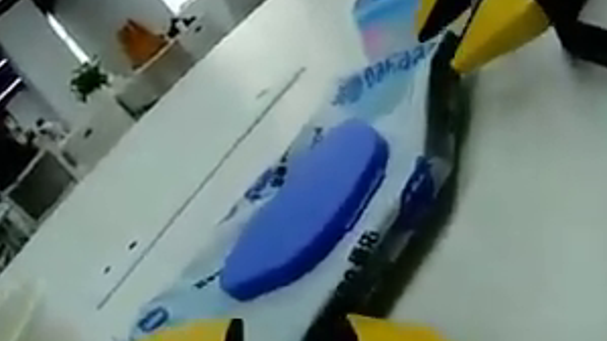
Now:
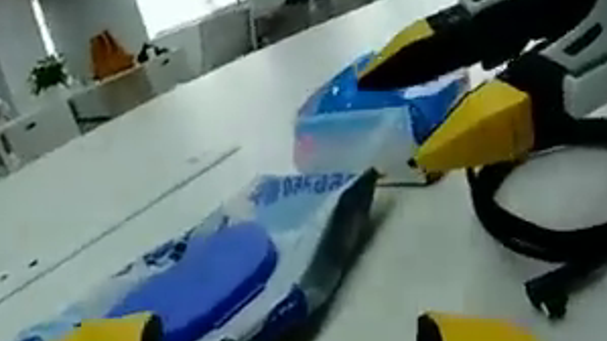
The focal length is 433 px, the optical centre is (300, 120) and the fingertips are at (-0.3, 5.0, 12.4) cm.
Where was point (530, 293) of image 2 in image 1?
out of view
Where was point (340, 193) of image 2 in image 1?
[428, 63]
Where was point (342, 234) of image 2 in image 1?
[442, 101]
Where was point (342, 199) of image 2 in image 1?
[432, 69]
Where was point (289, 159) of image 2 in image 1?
[360, 54]
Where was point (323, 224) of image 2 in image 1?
[423, 94]
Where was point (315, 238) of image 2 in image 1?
[420, 109]
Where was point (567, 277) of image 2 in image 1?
out of view
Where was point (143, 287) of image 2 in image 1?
[253, 224]
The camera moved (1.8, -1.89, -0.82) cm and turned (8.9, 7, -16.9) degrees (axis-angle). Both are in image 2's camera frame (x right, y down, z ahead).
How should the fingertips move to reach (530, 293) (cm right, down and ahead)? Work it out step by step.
In image 1: out of view, so can't triangulate
Depth by eye ≈ 13.6 cm
Right of the camera ≈ 8.7 cm
Down from the camera ≈ 6.5 cm
From the fingertips = (right, down, depth) − fingertips = (8.7, 6.5, 13.6) − (-0.3, 5.0, 12.4) = (9.0, 1.5, 1.2) cm
Would closing now pinch that exact spot? no
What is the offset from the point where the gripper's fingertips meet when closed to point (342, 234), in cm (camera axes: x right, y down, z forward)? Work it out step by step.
In image 1: (442, 101)
Lens distortion: too large to triangulate
Depth by eye ≈ 20.7 cm
Right of the camera ≈ 2.1 cm
Down from the camera ≈ 5.6 cm
From the fingertips = (right, down, depth) − fingertips = (2.1, 5.6, 20.7) − (-0.3, 5.0, 12.4) = (2.4, 0.6, 8.3) cm
Would closing now pinch that exact spot? no
